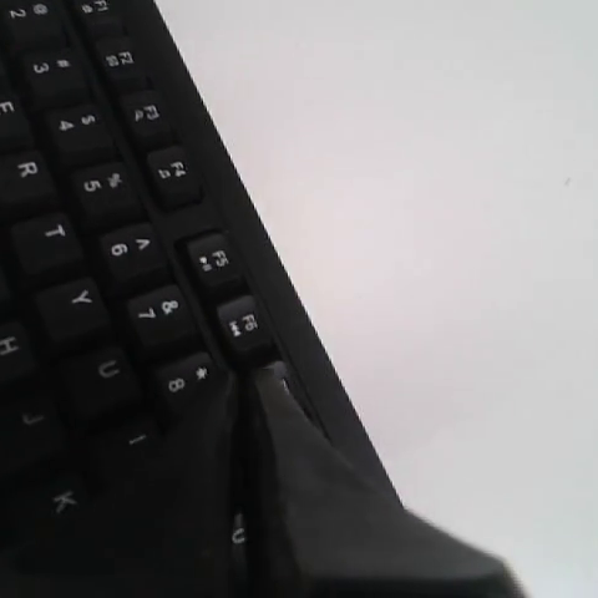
distance from fingertips to the keyboard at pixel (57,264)? 2.6 inches
